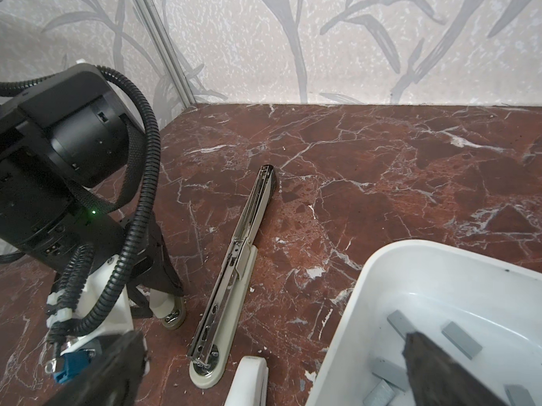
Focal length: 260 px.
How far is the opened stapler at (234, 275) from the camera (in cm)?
31.6
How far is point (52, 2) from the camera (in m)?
0.537
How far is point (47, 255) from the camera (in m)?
0.200
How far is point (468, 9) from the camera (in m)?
0.408
